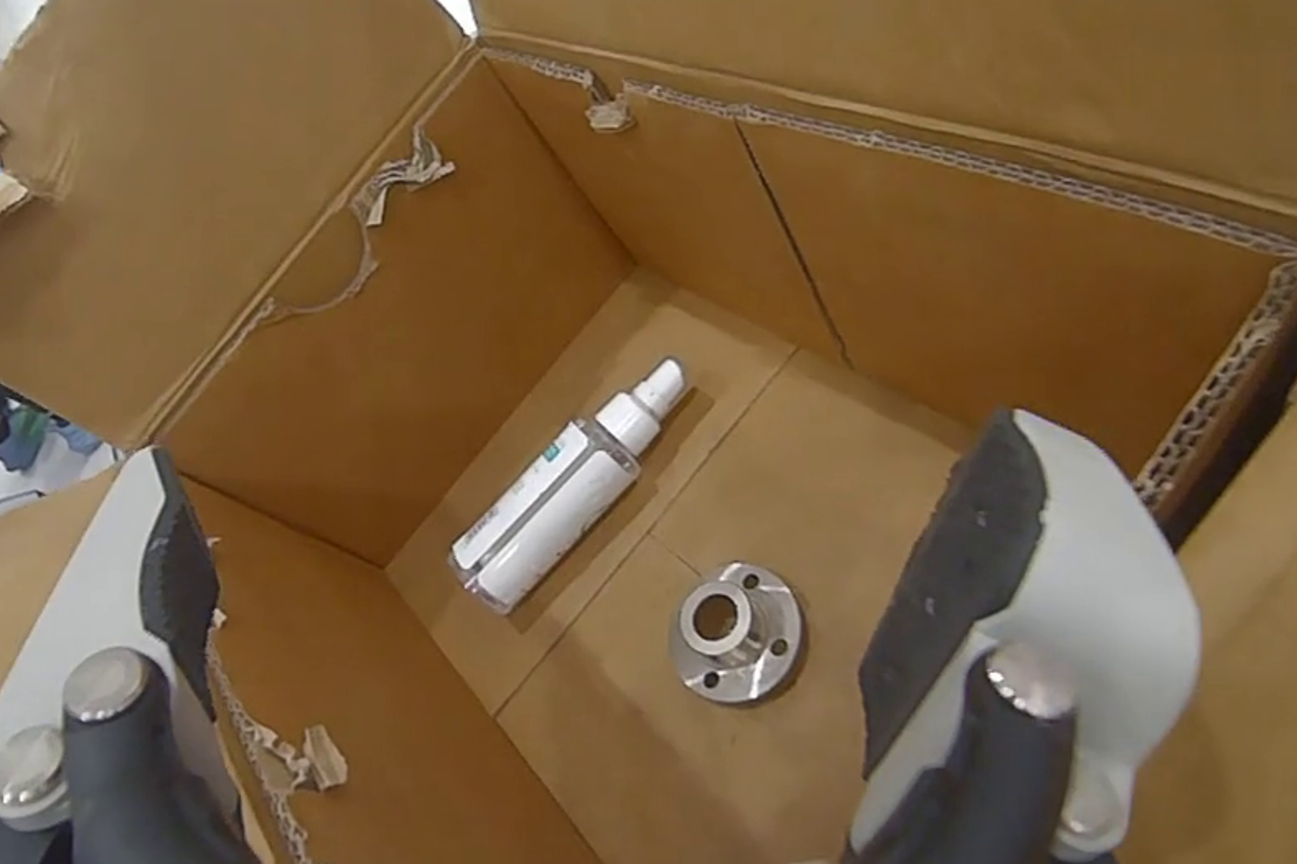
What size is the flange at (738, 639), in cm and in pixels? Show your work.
Actual span ~ 5.5 cm
Opposite edges: (717, 702), (762, 568)
Span in the image = sqrt((762 - 717)**2 + (702 - 568)**2) = 141 px
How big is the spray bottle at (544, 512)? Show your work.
Actual span ~ 13.8 cm
Opposite edges: (469, 592), (683, 368)
Span in the image = sqrt((683 - 469)**2 + (592 - 368)**2) = 310 px
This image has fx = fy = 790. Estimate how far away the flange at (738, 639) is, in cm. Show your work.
Depth = focal length * actual span / span in the image = 790 * 5.5 / 141 = 30.8 cm
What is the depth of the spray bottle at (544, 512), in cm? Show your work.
Depth = focal length * actual span / span in the image = 790 * 13.8 / 310 = 35.2 cm
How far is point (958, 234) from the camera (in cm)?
20.1
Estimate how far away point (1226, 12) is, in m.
0.118
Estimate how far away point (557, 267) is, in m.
0.408
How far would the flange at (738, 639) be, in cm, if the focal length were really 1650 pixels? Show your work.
Depth = focal length * actual span / span in the image = 1650 * 5.5 / 141 = 64.4 cm
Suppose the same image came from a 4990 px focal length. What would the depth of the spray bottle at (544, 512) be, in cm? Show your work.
Depth = focal length * actual span / span in the image = 4990 * 13.8 / 310 = 222.1 cm
